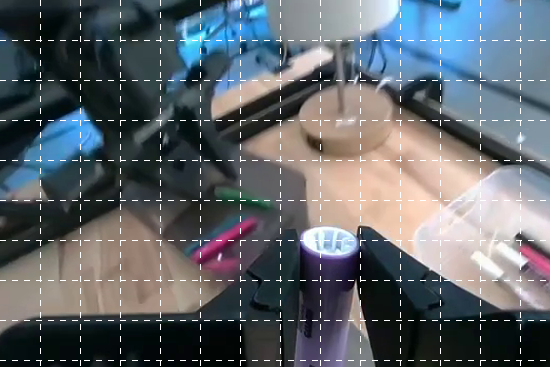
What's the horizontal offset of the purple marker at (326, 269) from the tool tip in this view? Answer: 0.3 cm left
